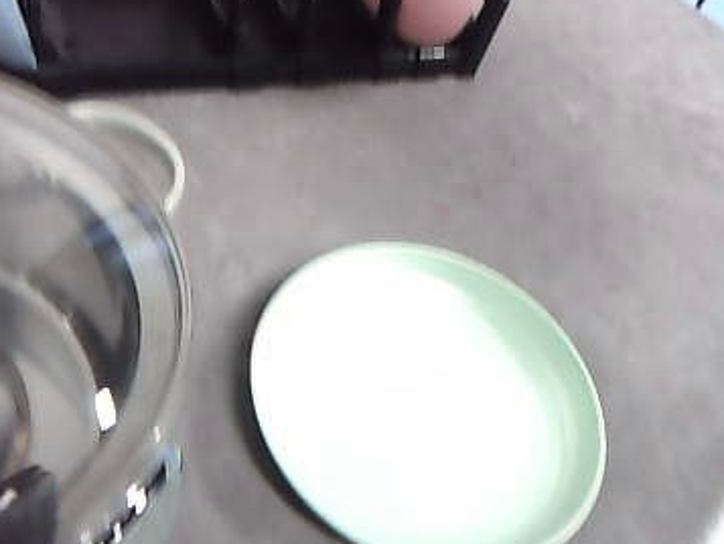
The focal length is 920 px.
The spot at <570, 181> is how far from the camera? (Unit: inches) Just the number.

27

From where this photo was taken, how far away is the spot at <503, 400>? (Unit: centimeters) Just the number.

54

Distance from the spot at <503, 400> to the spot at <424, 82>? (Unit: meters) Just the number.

0.29

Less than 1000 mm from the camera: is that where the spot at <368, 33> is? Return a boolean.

true

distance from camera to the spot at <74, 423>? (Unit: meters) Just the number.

0.42

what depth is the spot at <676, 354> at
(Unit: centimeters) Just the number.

60

